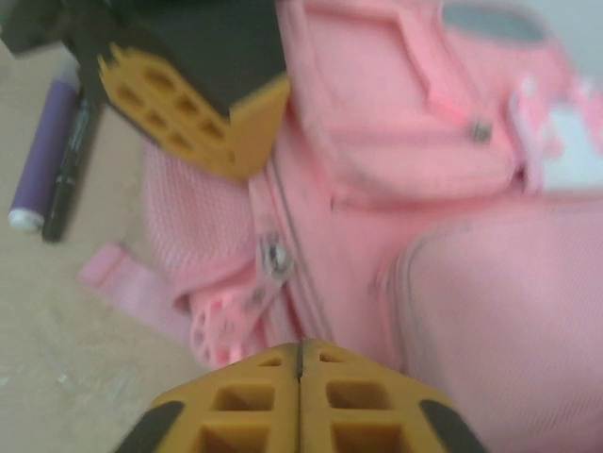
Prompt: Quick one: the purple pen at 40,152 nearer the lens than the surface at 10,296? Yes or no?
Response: No.

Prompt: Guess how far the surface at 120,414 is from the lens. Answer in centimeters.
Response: Approximately 16.3 cm.

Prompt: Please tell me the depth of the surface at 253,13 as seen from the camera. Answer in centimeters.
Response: The depth is 11.7 cm.

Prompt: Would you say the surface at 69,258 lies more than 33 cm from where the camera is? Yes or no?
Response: No.

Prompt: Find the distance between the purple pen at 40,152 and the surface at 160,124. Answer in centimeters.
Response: Around 11.9 cm, point to point.

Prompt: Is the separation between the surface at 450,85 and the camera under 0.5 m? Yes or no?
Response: Yes.

